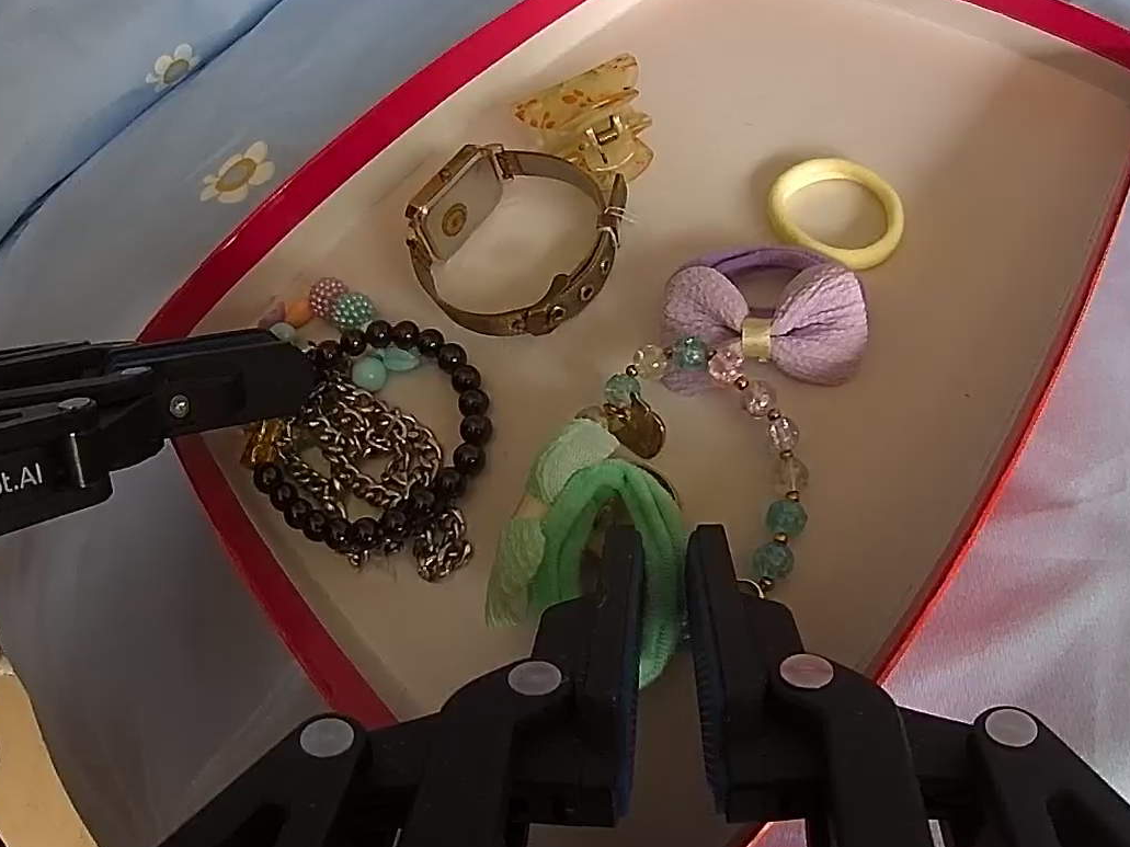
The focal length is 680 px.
Would sliding the watch a little rightward in the image bring it nearer to the purple bow?
A: yes
B: no
A
Compared with the spot now at the image centre, does the purple bow slip out of the picture later or earlier when the camera turns left?
A: later
B: earlier
B
